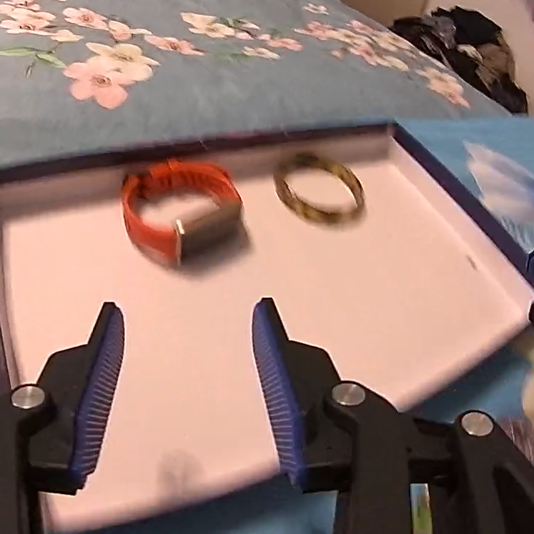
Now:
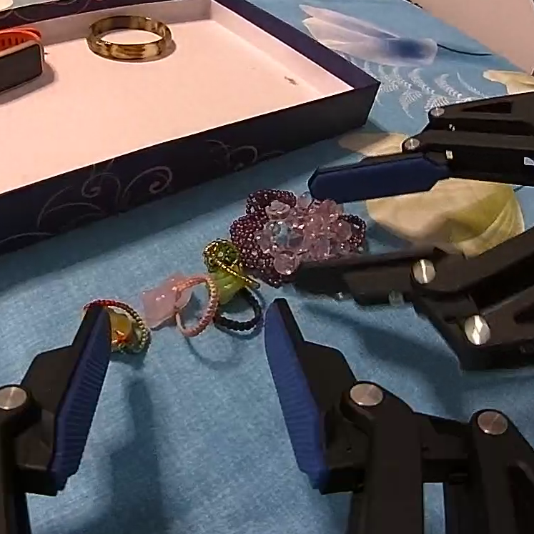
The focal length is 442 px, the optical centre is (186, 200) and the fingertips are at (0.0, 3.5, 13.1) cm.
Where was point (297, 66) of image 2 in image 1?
[476, 244]
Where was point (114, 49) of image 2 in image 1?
[310, 210]
